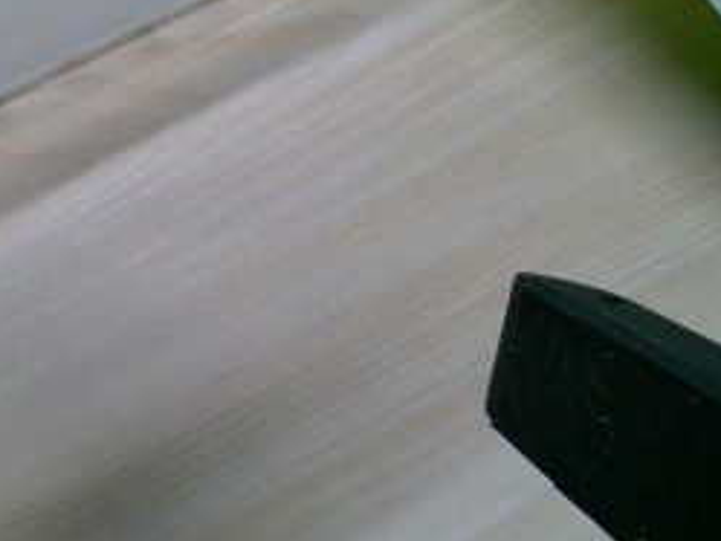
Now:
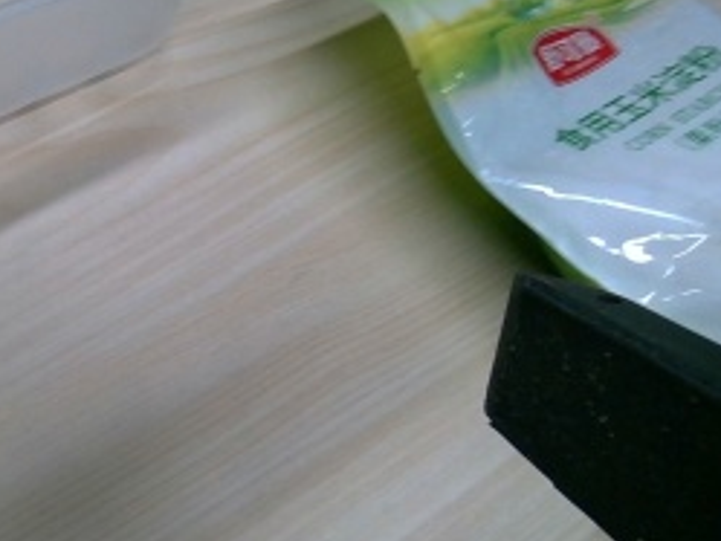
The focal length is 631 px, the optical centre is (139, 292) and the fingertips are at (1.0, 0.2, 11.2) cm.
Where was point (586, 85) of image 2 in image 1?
out of view
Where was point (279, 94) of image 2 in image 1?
out of view
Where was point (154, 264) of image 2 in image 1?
[352, 148]
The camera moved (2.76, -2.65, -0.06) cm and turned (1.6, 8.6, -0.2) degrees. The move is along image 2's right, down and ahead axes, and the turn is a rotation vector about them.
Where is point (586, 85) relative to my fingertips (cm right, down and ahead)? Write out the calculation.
In image 1: out of view, so can't triangulate
Depth ≈ 20.0 cm
Right of the camera ≈ 14.4 cm
Down from the camera ≈ -6.7 cm
Offset = (right, down, depth) - fingertips = (14.4, -6.7, 20.0) - (1.0, 0.2, 11.2) = (13.4, -6.9, 8.8) cm
Would the fingertips close on that exact spot? no
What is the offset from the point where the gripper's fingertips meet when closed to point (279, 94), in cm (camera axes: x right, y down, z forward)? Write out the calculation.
In image 1: out of view, so can't triangulate
Depth ≈ 21.2 cm
Right of the camera = (x - centre x) * depth / focal length = (279 - 139) * 21.2 / 631 = 4.7 cm
Down from the camera = (y - centre y) * depth / focal length = (94 - 292) * 21.2 / 631 = -6.7 cm
Offset = (right, down, depth) - fingertips = (4.7, -6.7, 21.2) - (1.0, 0.2, 11.2) = (3.7, -6.9, 10.0) cm
Would the fingertips close on that exact spot? no
